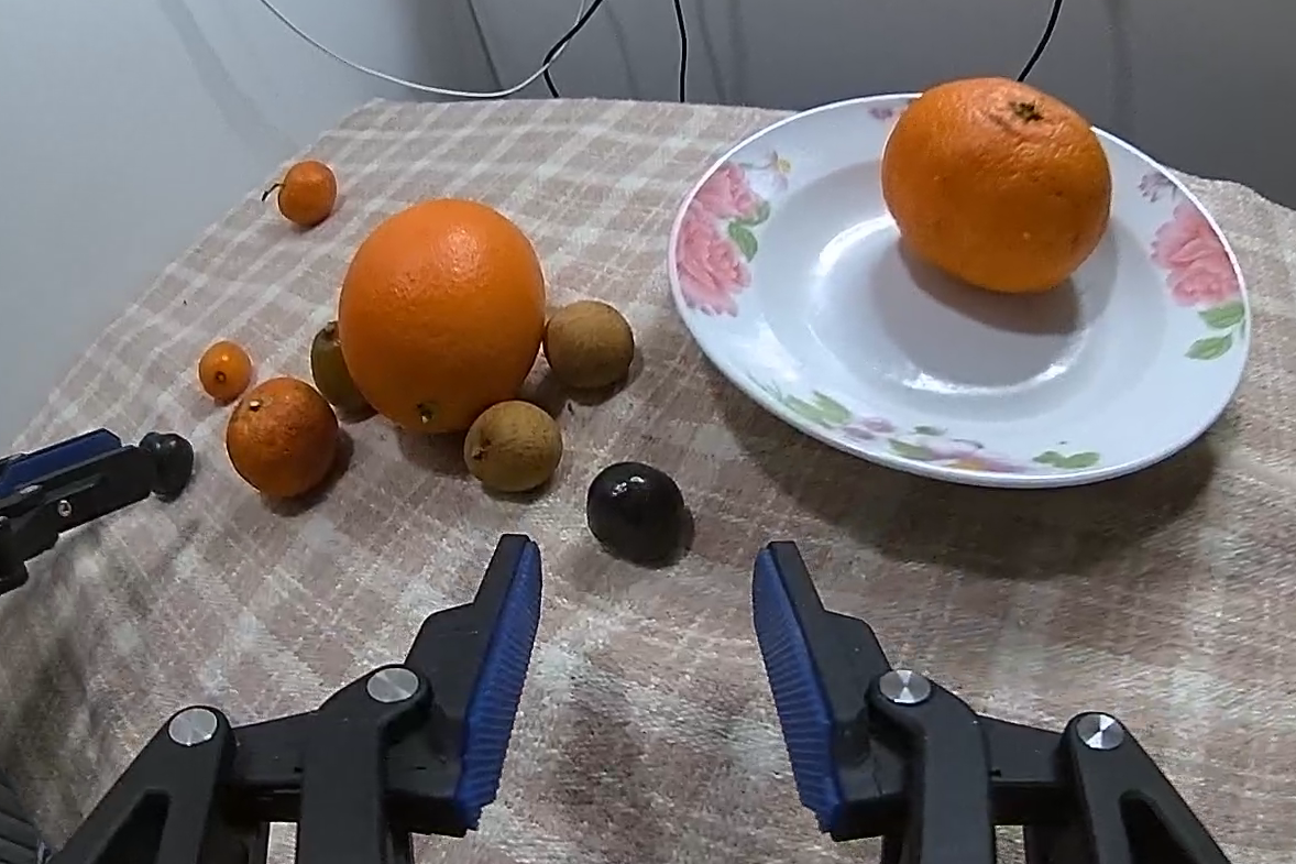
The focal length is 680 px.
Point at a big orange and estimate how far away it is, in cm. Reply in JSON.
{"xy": [442, 288], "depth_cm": 17.7}
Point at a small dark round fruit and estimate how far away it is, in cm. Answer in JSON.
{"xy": [637, 517], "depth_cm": 15.8}
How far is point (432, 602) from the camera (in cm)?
16.9
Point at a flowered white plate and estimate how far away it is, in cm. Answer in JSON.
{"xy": [924, 373], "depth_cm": 18.1}
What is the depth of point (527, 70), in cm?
58.0
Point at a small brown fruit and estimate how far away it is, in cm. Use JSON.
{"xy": [515, 438], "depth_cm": 17.8}
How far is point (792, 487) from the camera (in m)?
0.17
